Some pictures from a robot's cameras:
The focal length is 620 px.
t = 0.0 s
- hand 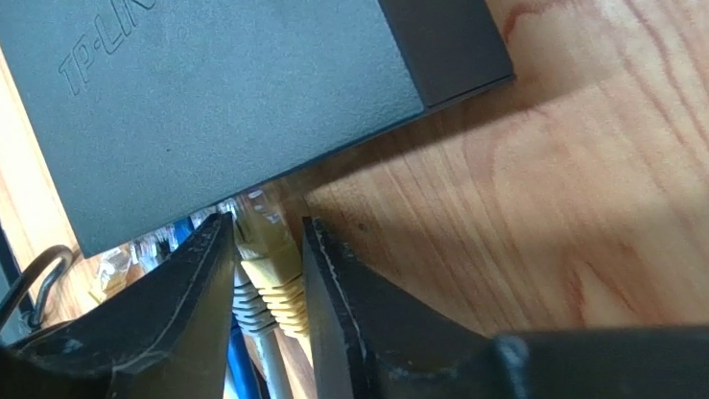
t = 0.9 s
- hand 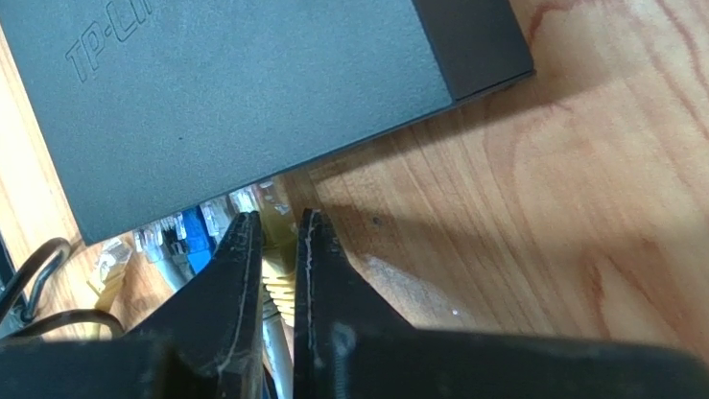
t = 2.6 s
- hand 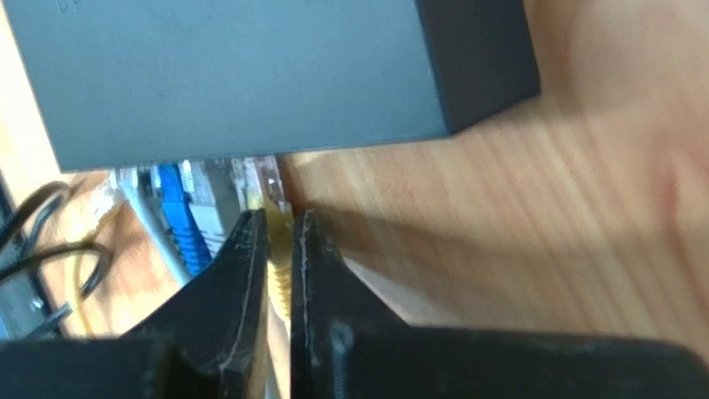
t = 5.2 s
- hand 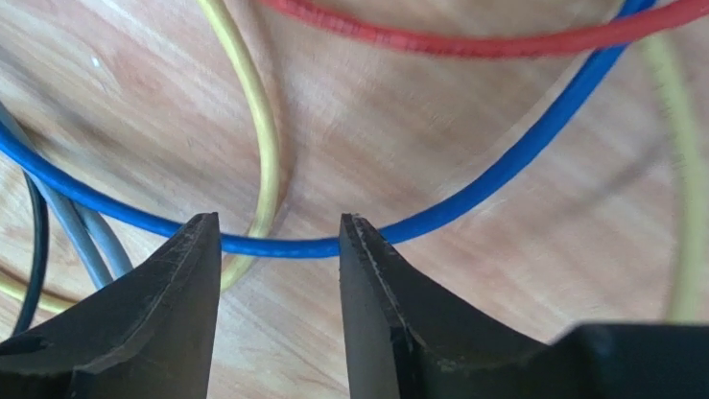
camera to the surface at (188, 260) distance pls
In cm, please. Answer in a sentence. Looking through the camera, the surface at (188, 260) is about 10.9 cm away.
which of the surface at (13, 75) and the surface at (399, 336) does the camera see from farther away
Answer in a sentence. Ranking the surface at (13, 75) and the surface at (399, 336) by depth, the farther comes out as the surface at (13, 75).
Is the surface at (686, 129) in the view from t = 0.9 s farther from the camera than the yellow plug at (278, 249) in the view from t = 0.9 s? No
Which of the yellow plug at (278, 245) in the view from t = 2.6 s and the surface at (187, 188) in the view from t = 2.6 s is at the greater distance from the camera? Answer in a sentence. Of the yellow plug at (278, 245) in the view from t = 2.6 s and the surface at (187, 188) in the view from t = 2.6 s, the more distant from the viewpoint is the surface at (187, 188) in the view from t = 2.6 s.
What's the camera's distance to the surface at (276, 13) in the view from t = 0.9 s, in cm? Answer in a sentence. In camera coordinates, the surface at (276, 13) in the view from t = 0.9 s has a depth of 10.6 cm.
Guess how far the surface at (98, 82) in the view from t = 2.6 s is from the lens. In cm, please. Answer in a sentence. From the lens, the surface at (98, 82) in the view from t = 2.6 s is about 14.7 cm away.
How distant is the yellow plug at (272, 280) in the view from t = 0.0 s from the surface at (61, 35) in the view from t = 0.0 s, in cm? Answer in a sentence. From the surface at (61, 35) in the view from t = 0.0 s to the yellow plug at (272, 280) in the view from t = 0.0 s it is 8.8 cm.
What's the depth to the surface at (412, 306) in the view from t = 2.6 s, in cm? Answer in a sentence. The distance from the camera to the surface at (412, 306) in the view from t = 2.6 s is 13.8 cm.
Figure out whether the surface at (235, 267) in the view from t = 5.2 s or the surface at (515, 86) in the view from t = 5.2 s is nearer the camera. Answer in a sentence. Comparing how far the surface at (515, 86) in the view from t = 5.2 s and the surface at (235, 267) in the view from t = 5.2 s are from the camera, the nearer is the surface at (515, 86) in the view from t = 5.2 s.
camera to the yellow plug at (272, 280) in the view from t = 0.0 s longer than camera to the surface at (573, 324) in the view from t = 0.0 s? Yes
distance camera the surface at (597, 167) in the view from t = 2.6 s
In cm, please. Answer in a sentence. The camera sees the surface at (597, 167) in the view from t = 2.6 s at a depth of 9.8 cm.
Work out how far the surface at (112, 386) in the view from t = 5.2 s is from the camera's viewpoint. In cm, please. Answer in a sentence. The camera sees the surface at (112, 386) in the view from t = 5.2 s at a depth of 6.0 cm.
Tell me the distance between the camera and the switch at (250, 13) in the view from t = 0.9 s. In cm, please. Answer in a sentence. The camera is separated from the switch at (250, 13) in the view from t = 0.9 s by 11.0 cm.
